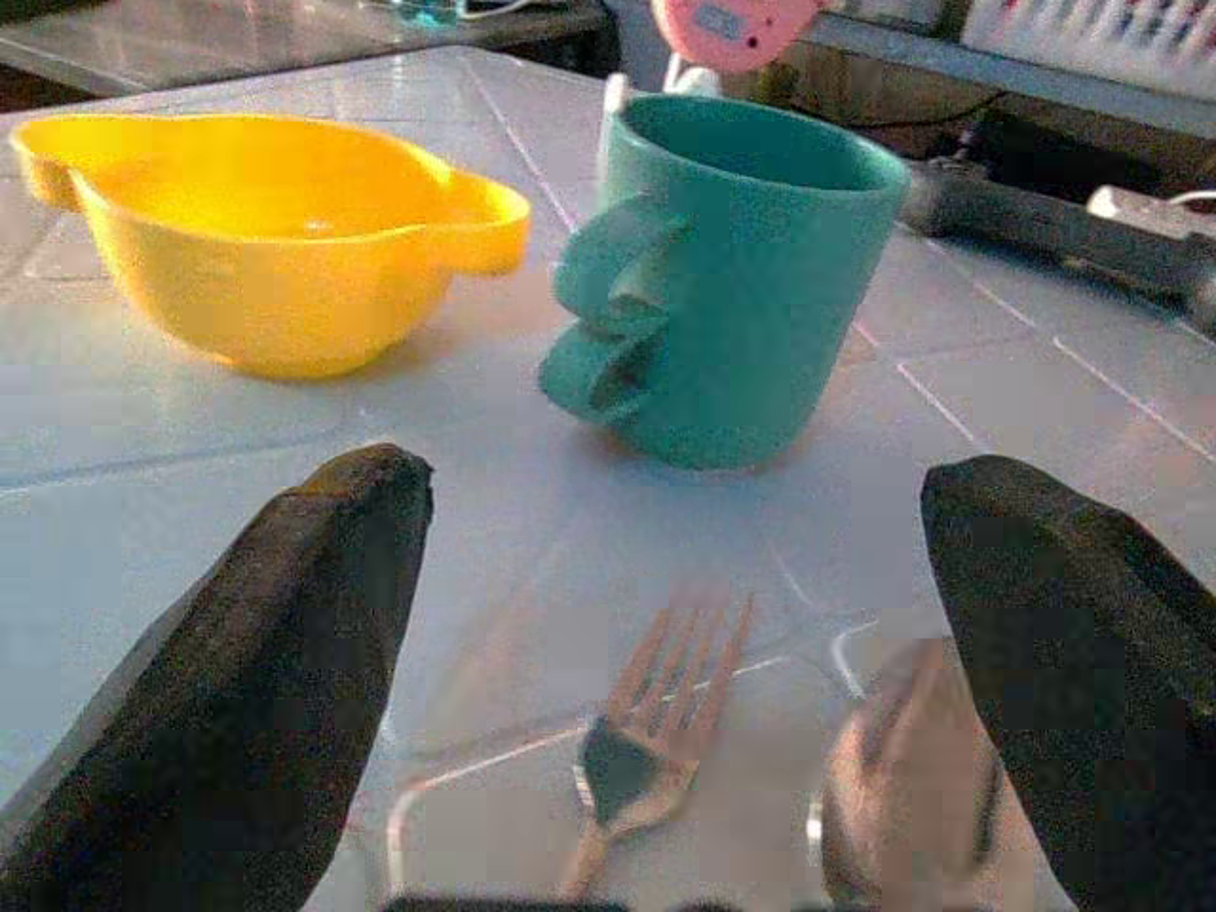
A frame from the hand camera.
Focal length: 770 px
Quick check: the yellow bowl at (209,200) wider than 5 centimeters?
Yes
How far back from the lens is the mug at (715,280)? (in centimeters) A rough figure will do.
18 centimeters
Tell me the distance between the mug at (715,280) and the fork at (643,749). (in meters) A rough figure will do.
0.10 meters
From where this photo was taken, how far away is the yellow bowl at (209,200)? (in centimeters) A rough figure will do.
26 centimeters
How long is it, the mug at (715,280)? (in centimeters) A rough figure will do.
11 centimeters
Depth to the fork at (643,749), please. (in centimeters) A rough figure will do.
15 centimeters
